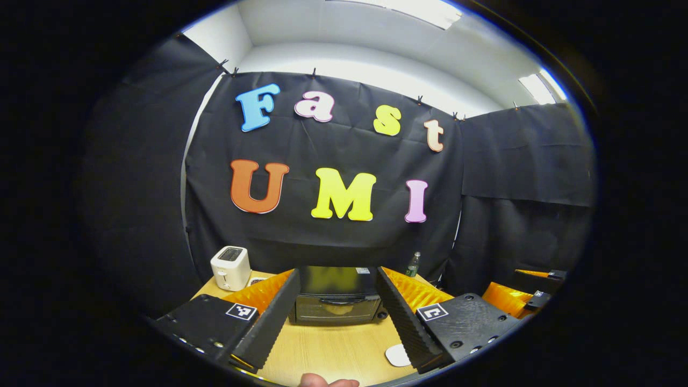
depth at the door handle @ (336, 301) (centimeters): 37
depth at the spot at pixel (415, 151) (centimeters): 94
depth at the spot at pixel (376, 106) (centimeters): 90
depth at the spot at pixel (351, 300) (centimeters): 38
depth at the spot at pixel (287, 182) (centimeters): 80
